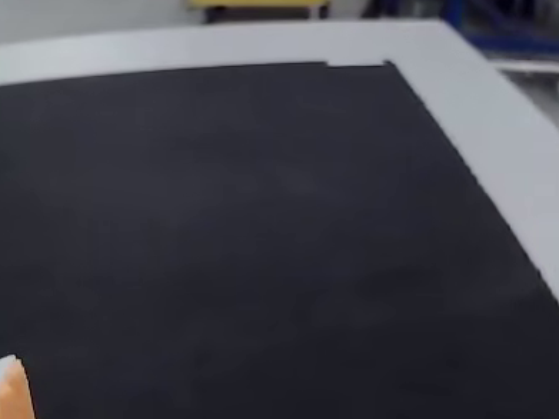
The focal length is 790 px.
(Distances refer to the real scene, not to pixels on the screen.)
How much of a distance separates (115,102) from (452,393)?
0.53 m

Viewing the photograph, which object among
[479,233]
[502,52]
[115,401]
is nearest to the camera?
[115,401]

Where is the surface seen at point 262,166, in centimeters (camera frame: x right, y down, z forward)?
(-1.4, -3.5, 64.8)

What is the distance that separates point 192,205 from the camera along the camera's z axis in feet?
1.93

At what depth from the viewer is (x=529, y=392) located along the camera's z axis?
0.39 metres

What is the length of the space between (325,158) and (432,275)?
19.6cm

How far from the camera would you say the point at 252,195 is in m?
0.60

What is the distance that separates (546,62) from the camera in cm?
307.1

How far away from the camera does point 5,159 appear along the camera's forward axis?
2.231 feet

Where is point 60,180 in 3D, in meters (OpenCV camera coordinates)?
(-0.182, -0.025, 0.632)

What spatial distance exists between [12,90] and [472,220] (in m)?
0.56

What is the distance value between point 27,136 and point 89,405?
409mm

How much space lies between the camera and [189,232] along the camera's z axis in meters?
0.55

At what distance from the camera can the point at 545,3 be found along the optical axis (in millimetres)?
4130

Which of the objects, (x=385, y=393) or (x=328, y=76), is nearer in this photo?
(x=385, y=393)

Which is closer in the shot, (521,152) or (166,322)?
(166,322)

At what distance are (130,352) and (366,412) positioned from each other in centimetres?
13.7

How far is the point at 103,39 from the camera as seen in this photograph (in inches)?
42.25

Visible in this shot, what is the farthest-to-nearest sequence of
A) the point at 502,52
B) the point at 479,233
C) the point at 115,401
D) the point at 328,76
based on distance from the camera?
the point at 502,52 > the point at 328,76 > the point at 479,233 > the point at 115,401

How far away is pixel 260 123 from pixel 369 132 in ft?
0.34

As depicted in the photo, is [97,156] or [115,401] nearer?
[115,401]

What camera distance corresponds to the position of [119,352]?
0.43 meters

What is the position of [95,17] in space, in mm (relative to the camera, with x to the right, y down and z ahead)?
(-1004, -1049, 4042)
